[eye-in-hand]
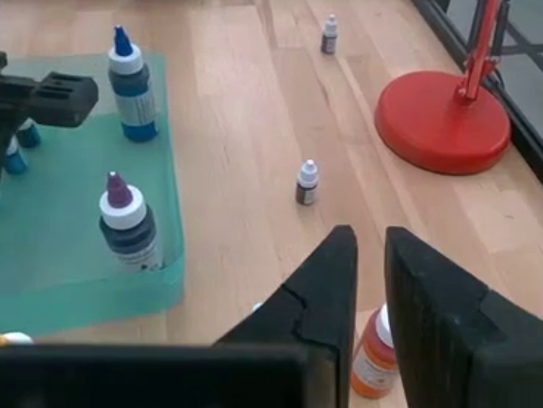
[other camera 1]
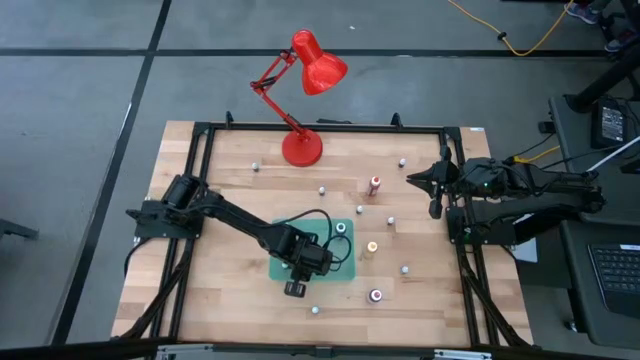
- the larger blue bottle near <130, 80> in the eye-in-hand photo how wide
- around 33 millimeters
